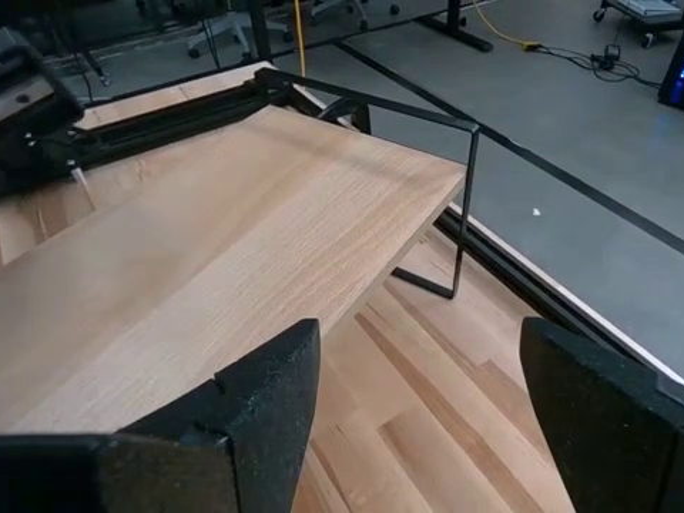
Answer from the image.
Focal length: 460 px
Question: Has pixel (535,61) got more than 120 cm of space between it and the camera?
Options: Yes | No
Answer: Yes

Question: If I drew a straight line from pixel (396,133) to the shelf board located at (203,244), how long would it be?
Options: 305.2 cm | 442.9 cm | 210.4 cm
Answer: 210.4 cm

Question: Can you tell if the shelf board located at (203,244) is closer to the camera than pixel (298,431)?
Options: No | Yes
Answer: No

Question: Estimate depth: pixel (101,371).
Options: 39.4 cm | 23.6 cm
Answer: 23.6 cm

Question: hey which is further back, pixel (302,391) or pixel (402,201)
Options: pixel (302,391) | pixel (402,201)
Answer: pixel (402,201)

Question: If I drew a straight line from pixel (435,23) to pixel (535,61), how long would it be?
Options: 40.0 cm | 87.7 cm
Answer: 87.7 cm

Question: Pixel (396,133) or pixel (435,23), farther from camera?
Options: pixel (435,23) | pixel (396,133)
Answer: pixel (435,23)

Question: What is the true 3D distance from pixel (302,391) to pixel (402,201)?
Options: 23.4 cm | 39.8 cm
Answer: 23.4 cm

